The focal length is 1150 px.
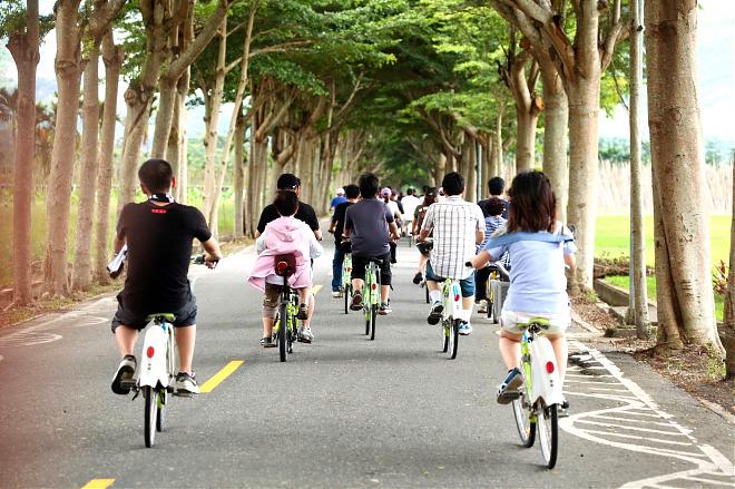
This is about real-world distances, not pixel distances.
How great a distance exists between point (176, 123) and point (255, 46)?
21.1 ft

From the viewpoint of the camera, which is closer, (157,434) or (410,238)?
(157,434)

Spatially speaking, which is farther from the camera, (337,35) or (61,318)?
(337,35)

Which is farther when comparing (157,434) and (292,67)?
(292,67)

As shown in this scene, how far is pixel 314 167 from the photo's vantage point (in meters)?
65.1

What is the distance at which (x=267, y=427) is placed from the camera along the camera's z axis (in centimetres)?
793

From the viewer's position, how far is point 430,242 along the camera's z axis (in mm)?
13430

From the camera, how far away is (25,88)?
59.8 feet

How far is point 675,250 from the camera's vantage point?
12086 millimetres

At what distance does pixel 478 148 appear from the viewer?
153 ft

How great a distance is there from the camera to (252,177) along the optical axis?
39.7 m

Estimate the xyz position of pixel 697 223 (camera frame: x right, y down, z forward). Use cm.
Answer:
(347, -22, 1205)

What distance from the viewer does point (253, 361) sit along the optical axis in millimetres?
11320

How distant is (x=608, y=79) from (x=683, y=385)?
23313 mm

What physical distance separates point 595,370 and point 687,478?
4.56 meters

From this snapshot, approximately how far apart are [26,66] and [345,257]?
20.0 feet

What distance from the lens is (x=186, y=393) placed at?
7.75m

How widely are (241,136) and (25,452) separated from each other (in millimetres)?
32087

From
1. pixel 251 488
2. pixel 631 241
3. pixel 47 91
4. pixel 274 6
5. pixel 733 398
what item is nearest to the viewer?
pixel 251 488

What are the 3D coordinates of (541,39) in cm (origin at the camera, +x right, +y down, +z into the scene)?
(294, -345, 1933)

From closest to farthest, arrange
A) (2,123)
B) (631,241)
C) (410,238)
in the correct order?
(631,241), (2,123), (410,238)

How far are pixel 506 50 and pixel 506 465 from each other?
75.9 ft

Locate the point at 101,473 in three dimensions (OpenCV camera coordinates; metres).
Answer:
(-1.51, 1.30, 6.52)
